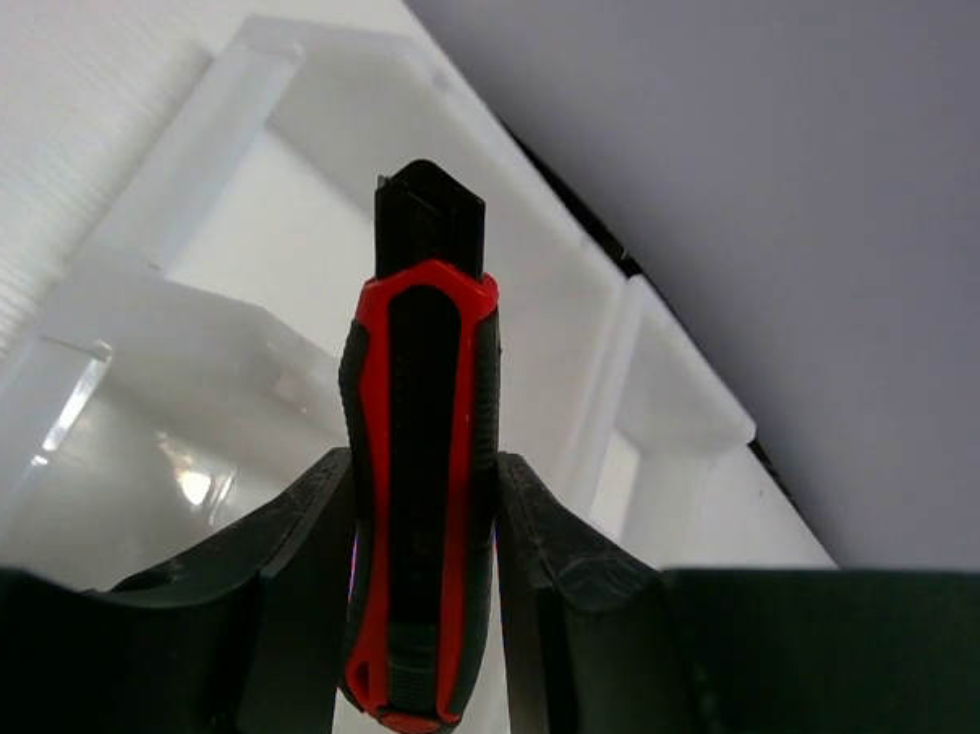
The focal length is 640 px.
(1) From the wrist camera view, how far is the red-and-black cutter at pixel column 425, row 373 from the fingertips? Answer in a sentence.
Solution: That's about 3.3 cm.
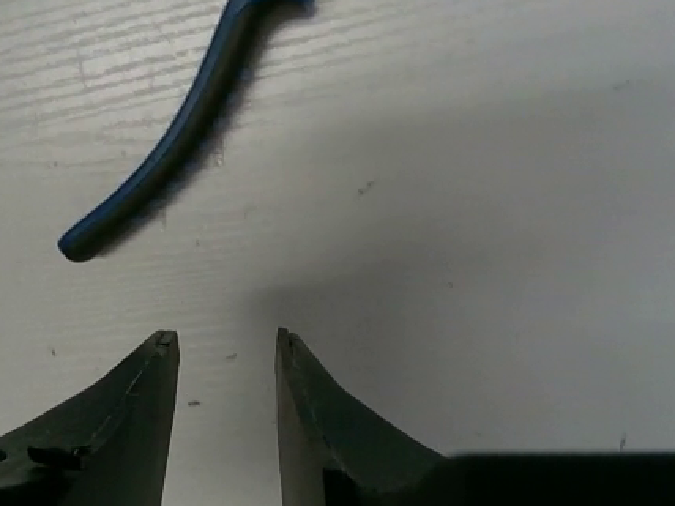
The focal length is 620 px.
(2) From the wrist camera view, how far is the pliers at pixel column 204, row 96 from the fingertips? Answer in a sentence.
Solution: That's about 6.9 cm.
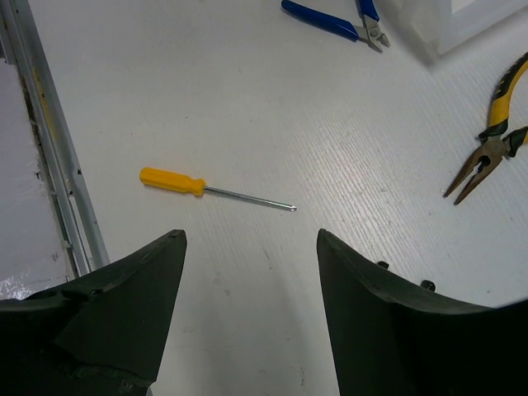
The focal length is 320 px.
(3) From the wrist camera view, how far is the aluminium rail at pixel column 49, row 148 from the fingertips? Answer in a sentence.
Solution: That's about 34.6 cm.
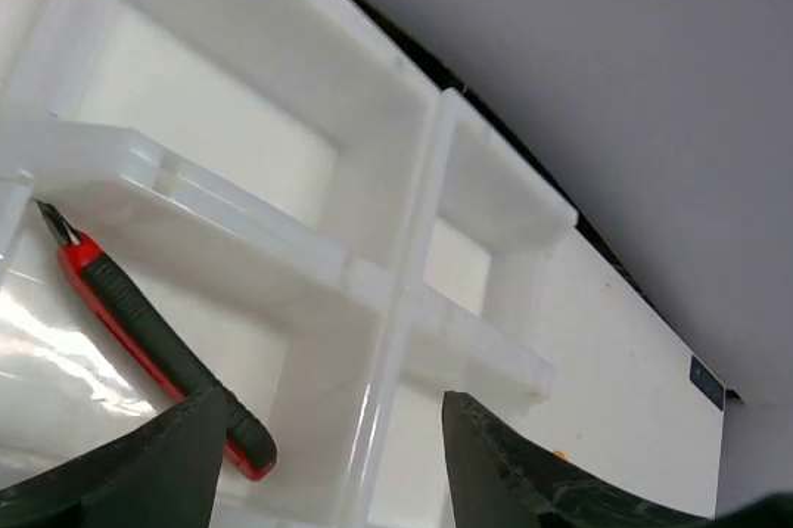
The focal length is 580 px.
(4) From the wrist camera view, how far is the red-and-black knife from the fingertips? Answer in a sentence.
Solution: That's about 12.7 cm.
